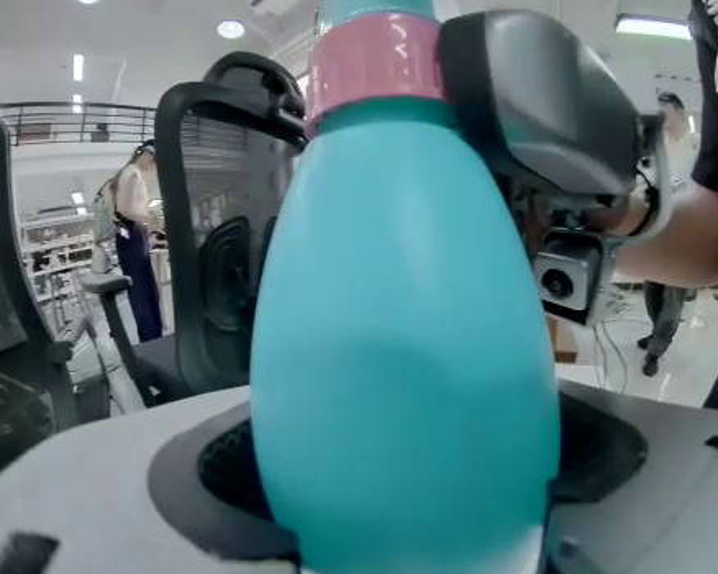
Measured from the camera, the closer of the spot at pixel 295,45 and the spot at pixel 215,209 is the spot at pixel 215,209.
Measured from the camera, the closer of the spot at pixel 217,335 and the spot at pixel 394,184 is the spot at pixel 394,184.
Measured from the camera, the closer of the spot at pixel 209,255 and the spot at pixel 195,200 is the spot at pixel 195,200.
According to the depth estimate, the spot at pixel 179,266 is 42.7 centimetres from the camera.
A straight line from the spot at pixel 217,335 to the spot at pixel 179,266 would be 17.2 centimetres long.
